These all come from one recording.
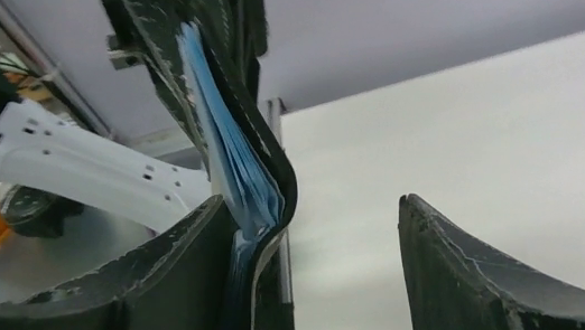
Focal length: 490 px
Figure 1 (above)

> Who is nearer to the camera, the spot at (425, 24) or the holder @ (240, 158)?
It's the holder @ (240, 158).
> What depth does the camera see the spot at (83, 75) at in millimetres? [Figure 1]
Its depth is about 748 mm.
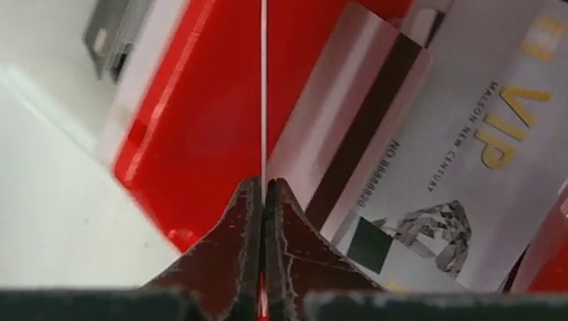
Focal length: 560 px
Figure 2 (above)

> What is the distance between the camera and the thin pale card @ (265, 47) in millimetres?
Approximately 166 mm.
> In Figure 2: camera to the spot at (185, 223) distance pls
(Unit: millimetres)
It's about 196 mm away.
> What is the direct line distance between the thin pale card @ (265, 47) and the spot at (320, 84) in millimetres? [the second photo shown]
Somewhere around 31 mm.
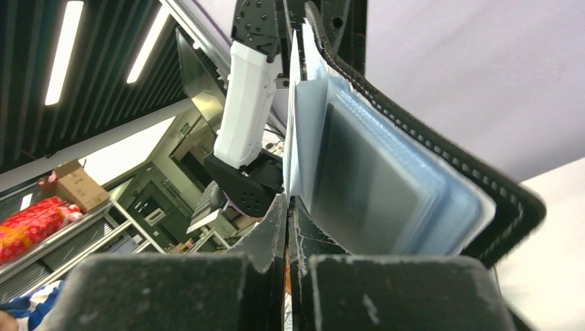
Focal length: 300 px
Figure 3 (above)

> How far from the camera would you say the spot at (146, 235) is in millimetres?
Roughly 3312 mm from the viewpoint.
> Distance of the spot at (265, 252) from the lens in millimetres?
The spot at (265, 252) sits about 78 mm away.
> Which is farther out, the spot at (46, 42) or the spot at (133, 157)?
My answer is the spot at (133, 157).
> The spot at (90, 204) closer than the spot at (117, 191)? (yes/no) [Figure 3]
yes
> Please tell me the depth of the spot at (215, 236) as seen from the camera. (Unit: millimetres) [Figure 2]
The spot at (215, 236) sits about 103 mm away.
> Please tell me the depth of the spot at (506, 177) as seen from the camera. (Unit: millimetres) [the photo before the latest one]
163 mm, roughly.
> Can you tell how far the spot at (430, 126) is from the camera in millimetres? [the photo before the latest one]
Its depth is about 172 mm.
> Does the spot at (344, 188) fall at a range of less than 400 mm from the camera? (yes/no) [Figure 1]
no
